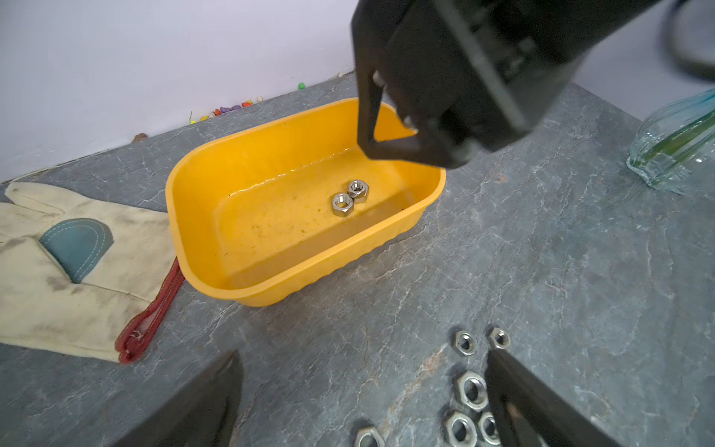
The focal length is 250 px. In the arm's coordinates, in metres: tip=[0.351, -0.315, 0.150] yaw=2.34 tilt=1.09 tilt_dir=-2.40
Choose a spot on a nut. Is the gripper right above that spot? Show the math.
Nut: pixel (470, 384)
Where the gripper would land: (353, 388)
Error right in the image ≈ 0.098 m
Error up in the image ≈ 0.002 m
Image right, in the arm's axes = (cos(yaw), sin(yaw)) = (cos(2.34), sin(2.34)) = (-0.696, 0.718)
Image up, in the arm's axes = (-sin(yaw), cos(yaw)) = (-0.718, -0.696)
Move = error right · image right + error up · image up = 0.098 · (-0.696, 0.718) + 0.002 · (-0.718, -0.696) = (-0.070, 0.069) m
New position = tip + move = (0.351, -0.315) + (-0.070, 0.069) = (0.281, -0.246) m
Distance to move = √((-0.070)² + 0.069²) = 0.098 m
Lined up (within 0.02 m)? 0.098 ≥ 0.02, so no
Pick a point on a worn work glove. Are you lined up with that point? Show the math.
Worn work glove: pixel (88, 256)
Where the gripper would land: (353, 388)
Error right in the image ≈ -0.262 m
Error up in the image ≈ 0.102 m
Image right, in the arm's axes = (cos(yaw), sin(yaw)) = (cos(2.34), sin(2.34)) = (-0.696, 0.718)
Image up, in the arm's axes = (-sin(yaw), cos(yaw)) = (-0.718, -0.696)
Move = error right · image right + error up · image up = -0.262 · (-0.696, 0.718) + 0.102 · (-0.718, -0.696) = (0.109, -0.259) m
New position = tip + move = (0.351, -0.315) + (0.109, -0.259) = (0.460, -0.574) m
Distance to move = √(0.109² + (-0.259)²) = 0.281 m
Lined up (within 0.02 m)? 0.281 ≥ 0.02, so no
